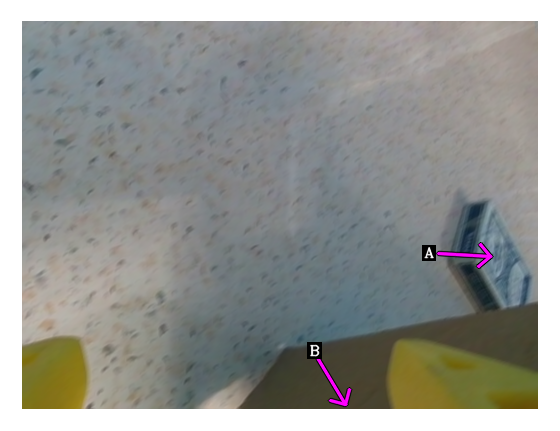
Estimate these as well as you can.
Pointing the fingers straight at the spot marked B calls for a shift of 35 mm right and 49 mm down.
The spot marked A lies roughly 299 mm from the fingertips.
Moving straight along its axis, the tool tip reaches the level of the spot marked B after 28 mm.
